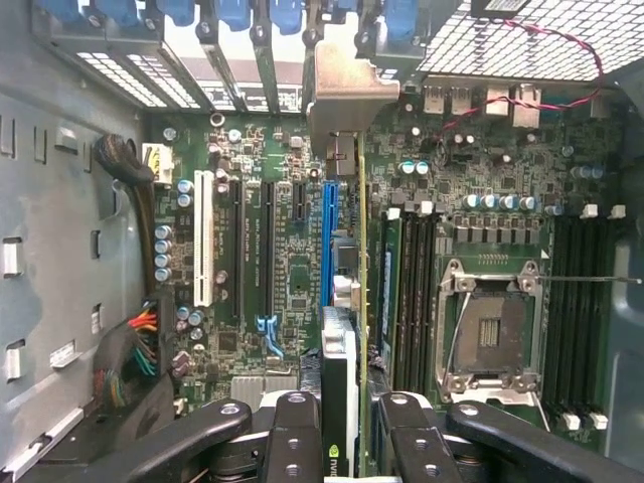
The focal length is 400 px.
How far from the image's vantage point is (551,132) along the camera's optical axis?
272mm

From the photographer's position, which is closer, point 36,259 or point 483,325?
point 36,259

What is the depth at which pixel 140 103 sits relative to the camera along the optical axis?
23.4cm

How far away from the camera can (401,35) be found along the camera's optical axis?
0.149m

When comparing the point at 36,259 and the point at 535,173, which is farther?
the point at 535,173

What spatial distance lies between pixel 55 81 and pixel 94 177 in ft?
0.160

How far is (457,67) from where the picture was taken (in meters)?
0.218

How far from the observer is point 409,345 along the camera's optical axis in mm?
272

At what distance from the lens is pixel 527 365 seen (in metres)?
0.283

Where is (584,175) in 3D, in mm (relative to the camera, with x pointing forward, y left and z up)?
(266, -179, 48)

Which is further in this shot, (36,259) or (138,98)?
(138,98)

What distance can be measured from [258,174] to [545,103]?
0.196m

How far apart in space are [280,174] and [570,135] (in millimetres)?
203

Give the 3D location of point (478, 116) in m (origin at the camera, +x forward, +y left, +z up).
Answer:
(0.250, -0.100, 0.082)

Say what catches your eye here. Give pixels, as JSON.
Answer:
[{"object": "gpu", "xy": [341, 347]}]

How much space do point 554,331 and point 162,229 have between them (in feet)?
0.914

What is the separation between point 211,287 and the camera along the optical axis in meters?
0.259

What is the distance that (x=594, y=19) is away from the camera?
6.33 inches
